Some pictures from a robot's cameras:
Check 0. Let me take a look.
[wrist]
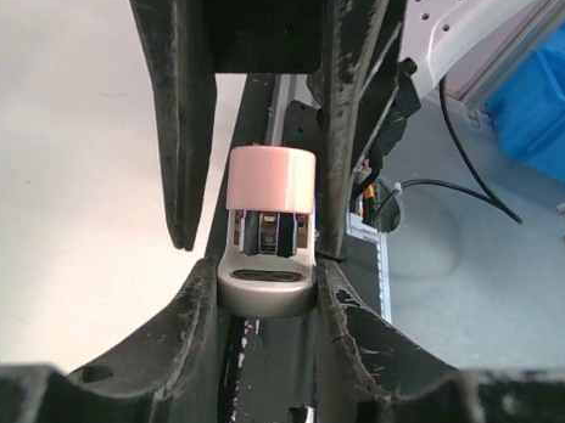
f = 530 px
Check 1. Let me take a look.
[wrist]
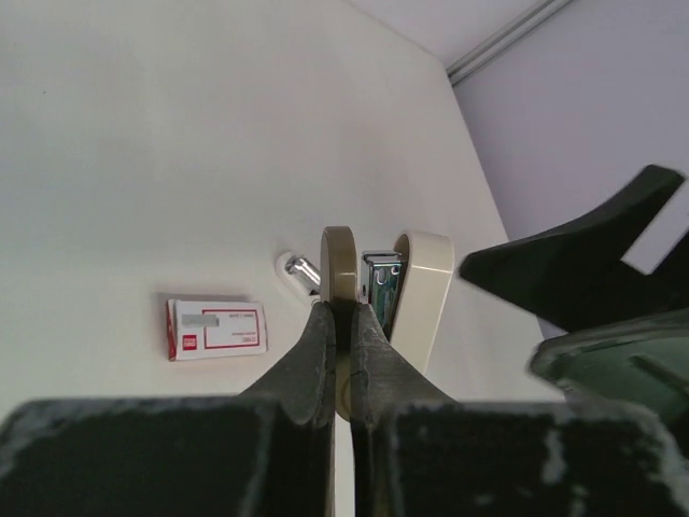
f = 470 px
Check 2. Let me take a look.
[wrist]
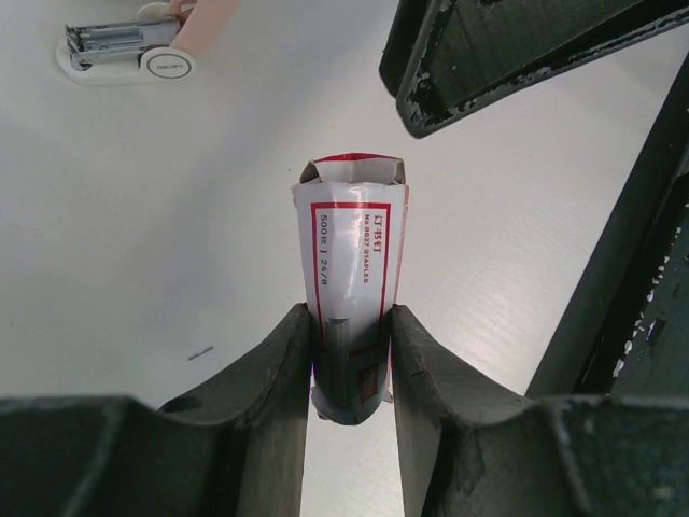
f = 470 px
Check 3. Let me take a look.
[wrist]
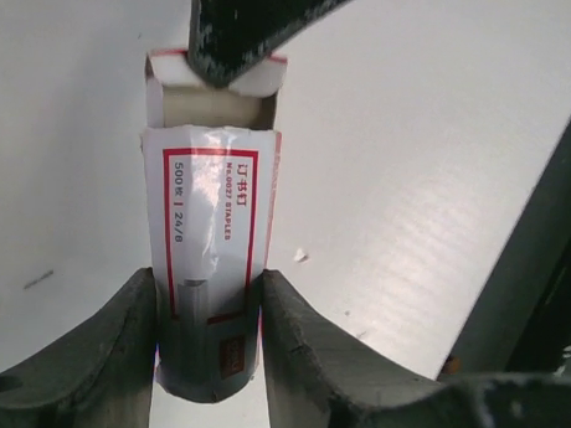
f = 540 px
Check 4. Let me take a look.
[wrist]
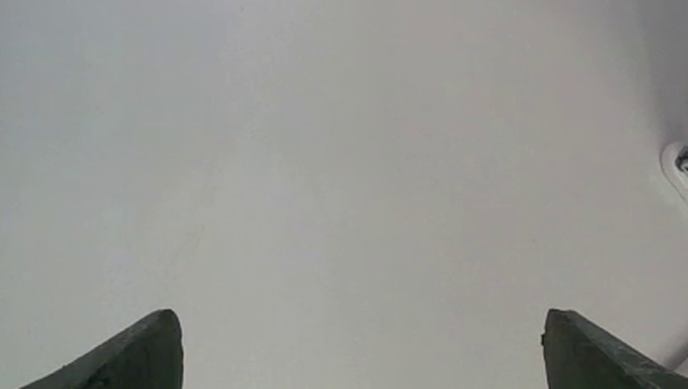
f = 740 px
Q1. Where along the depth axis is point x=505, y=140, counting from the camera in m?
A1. 0.411 m

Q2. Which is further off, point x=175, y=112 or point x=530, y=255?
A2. Point x=530, y=255

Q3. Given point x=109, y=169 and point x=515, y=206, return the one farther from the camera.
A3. Point x=515, y=206

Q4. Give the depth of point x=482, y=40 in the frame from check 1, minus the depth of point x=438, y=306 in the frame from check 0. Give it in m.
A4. 0.343 m

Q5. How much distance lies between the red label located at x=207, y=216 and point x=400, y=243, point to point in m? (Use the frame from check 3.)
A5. 0.113 m

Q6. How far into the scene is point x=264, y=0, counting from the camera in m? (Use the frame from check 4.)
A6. 0.366 m

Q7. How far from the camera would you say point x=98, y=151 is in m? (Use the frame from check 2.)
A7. 0.232 m

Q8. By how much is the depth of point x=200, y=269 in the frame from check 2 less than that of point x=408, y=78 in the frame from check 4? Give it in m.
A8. 0.164 m

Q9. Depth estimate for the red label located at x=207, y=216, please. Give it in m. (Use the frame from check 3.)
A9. 0.126 m

